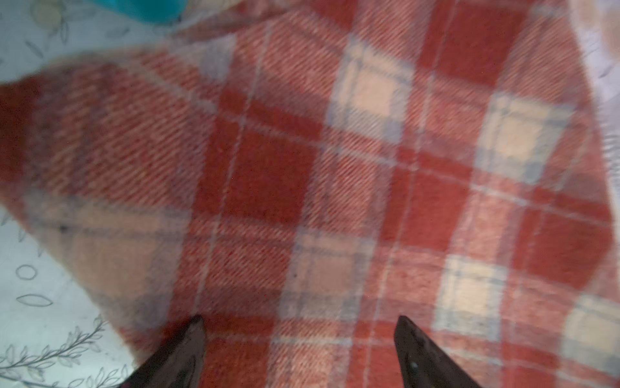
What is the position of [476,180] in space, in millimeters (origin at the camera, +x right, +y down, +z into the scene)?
(99, -12, 122)

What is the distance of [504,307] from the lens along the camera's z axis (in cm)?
13.4

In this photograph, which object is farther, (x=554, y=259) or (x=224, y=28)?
(x=554, y=259)

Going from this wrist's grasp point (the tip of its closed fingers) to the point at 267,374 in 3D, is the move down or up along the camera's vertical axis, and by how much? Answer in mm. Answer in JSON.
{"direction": "down", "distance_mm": 25}

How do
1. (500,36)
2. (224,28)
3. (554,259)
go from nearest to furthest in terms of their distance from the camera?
1. (224,28)
2. (500,36)
3. (554,259)

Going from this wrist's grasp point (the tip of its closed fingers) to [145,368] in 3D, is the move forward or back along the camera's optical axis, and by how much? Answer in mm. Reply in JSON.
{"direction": "back", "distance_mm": 28}

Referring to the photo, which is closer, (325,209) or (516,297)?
(325,209)

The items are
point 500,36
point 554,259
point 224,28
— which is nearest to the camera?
point 224,28

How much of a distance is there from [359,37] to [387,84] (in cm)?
2.4

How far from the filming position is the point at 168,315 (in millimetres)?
92

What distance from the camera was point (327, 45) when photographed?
100 millimetres

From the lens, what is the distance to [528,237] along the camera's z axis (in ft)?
0.433

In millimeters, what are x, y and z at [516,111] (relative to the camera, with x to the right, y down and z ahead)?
(122, -49, 123)

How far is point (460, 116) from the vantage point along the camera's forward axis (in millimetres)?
119

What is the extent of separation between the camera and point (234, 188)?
0.098 m

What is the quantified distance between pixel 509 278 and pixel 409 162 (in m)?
0.098

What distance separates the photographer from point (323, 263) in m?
0.110

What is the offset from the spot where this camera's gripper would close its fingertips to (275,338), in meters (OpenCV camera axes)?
(-0.011, 0.010, 0.010)

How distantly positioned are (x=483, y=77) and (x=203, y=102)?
0.479ft

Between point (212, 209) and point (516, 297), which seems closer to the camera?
point (212, 209)

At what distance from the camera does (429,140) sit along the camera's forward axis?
0.116m

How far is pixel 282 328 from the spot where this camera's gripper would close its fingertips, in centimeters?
1.4

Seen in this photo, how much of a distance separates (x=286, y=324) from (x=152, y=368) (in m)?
0.056

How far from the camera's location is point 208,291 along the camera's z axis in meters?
0.096

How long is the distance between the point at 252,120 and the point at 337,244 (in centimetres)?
7.0

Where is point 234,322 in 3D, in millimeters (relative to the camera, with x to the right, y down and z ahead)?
(-30, 51, 99)
